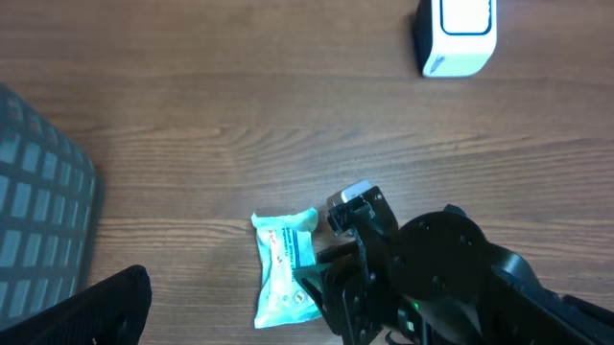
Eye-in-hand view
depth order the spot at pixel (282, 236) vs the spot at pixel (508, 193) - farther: the spot at pixel (508, 193)
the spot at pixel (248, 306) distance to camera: 35.5cm
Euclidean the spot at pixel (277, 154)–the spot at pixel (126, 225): 20.2cm
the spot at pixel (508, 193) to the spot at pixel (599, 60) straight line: 29.0cm
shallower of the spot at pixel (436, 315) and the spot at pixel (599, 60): the spot at pixel (436, 315)
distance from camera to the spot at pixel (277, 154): 40.9cm
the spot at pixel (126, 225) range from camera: 37.1cm
